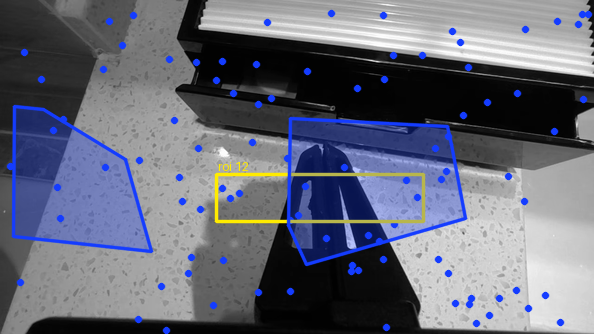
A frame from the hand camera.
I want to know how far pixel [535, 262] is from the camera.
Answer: approx. 12.0 inches
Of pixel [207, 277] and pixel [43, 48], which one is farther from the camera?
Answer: pixel [43, 48]
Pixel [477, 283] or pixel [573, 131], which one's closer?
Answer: pixel [573, 131]
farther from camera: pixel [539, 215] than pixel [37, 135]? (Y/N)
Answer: N
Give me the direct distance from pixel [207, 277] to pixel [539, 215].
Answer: approx. 13.6 inches
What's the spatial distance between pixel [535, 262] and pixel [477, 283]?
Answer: approx. 7.4 inches
